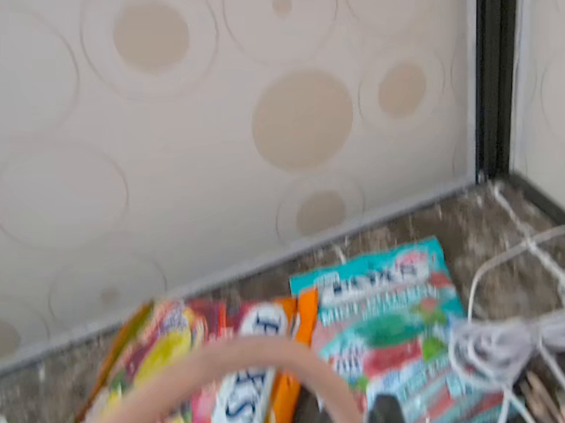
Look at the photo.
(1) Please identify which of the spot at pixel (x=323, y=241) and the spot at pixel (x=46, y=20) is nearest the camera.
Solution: It looks like the spot at pixel (x=46, y=20) is nearer.
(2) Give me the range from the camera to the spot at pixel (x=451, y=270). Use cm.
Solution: Depth: 43.4 centimeters.
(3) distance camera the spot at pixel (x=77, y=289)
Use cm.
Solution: Its depth is about 52.4 centimeters.
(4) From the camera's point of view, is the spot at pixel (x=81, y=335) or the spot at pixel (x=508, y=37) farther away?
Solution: My answer is the spot at pixel (x=81, y=335).
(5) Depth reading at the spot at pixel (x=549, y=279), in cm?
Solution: Close to 40.1 centimeters.
